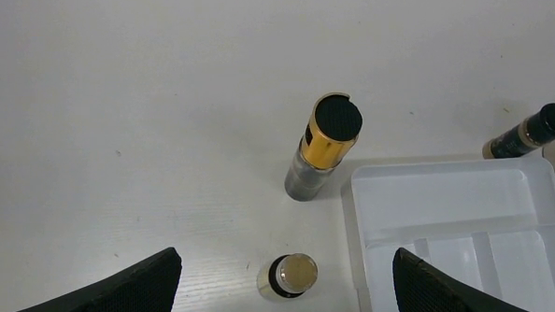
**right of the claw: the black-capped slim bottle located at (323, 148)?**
Yes.

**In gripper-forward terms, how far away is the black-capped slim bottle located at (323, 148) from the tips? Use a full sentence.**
For the fingertips to be even with the black-capped slim bottle located at (323, 148), the arm must advance 14.2 cm.

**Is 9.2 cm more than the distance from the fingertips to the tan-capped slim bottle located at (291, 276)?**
No.

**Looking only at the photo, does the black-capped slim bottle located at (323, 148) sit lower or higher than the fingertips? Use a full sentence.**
In the photo, the black-capped slim bottle located at (323, 148) appears higher than the fingertips.

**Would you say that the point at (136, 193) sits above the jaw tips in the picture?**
Yes.

